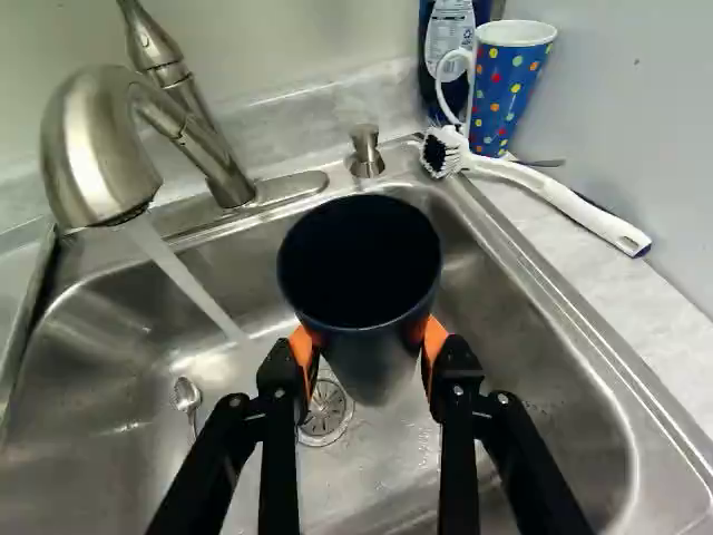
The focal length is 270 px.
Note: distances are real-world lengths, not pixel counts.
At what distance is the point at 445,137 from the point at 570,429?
1.176 ft

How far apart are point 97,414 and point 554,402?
0.550 metres

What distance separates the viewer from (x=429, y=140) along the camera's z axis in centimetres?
36.9

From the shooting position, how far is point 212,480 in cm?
9.2

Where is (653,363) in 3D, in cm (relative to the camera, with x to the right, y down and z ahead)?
(25.2, 7.5, 22.9)

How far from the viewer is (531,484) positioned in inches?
3.46

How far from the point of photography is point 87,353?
341mm

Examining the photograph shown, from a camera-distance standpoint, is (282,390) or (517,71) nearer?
(282,390)

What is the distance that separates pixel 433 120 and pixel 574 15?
19.9 cm

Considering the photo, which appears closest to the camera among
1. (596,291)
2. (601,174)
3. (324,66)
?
(596,291)

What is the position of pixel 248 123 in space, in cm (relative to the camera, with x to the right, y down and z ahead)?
(-17.1, -22.5, 38.4)

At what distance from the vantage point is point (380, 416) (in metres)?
0.413

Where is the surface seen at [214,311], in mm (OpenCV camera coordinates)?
(-123, 27, 215)

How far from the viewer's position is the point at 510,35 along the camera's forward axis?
0.319 m

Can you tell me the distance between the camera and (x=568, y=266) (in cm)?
28.9

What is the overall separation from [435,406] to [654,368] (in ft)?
0.771

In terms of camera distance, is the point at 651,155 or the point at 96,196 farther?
the point at 651,155

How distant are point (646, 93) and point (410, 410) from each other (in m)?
0.488

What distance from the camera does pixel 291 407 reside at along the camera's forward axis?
0.119 metres

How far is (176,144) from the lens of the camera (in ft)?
0.815

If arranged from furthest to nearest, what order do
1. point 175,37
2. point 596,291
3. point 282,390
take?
1. point 175,37
2. point 596,291
3. point 282,390
